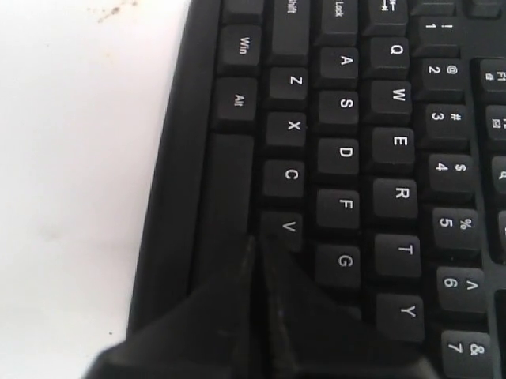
Operator: How far forward along the gripper's axis does the keyboard at <348, 151> sit relative to the gripper's fingertips? A rough figure will do.
Robot: 0.03 meters
Operator: In which lateral direction, left or right, does the space bar at <225, 205> sit relative to the gripper?
Robot: Left
Operator: Check whether the end effector's approach axis comes within 0.02 meters of the keyboard at <348, 151>.
Robot: No
